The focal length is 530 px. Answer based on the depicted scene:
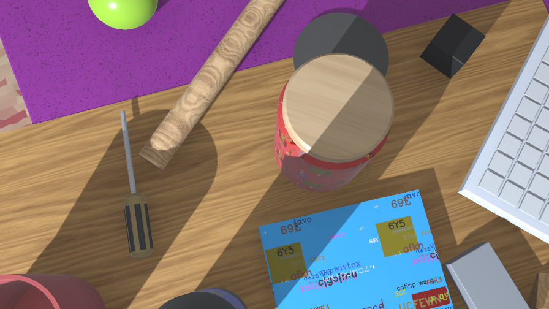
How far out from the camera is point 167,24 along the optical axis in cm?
49.4

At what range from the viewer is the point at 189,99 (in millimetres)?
452

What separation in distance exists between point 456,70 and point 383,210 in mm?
142

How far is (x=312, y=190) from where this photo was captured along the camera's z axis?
0.454 metres

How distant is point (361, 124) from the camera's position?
1.132ft

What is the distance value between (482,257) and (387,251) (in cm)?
7.7

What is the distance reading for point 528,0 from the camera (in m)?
0.508

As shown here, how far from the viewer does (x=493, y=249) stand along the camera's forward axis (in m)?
0.455

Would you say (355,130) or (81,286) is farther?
(81,286)

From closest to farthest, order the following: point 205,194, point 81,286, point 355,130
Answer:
point 355,130, point 81,286, point 205,194

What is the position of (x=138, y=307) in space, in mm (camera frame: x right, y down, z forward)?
(-112, 126, 438)

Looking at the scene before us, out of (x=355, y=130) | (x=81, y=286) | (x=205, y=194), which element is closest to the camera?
(x=355, y=130)

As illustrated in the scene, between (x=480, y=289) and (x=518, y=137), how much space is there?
0.136 meters

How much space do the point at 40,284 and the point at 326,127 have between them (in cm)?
21.3

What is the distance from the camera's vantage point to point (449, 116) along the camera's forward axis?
0.480 metres

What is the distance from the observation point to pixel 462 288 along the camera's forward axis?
431 mm

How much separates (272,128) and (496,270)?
22.1cm

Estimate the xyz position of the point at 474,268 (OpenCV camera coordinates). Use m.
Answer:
(0.162, 0.093, 0.431)

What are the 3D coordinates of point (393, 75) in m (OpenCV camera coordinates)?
(0.109, -0.072, 0.488)

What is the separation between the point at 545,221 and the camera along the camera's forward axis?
445 millimetres

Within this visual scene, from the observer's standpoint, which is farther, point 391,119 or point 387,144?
point 387,144

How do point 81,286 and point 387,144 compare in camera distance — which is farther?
point 387,144
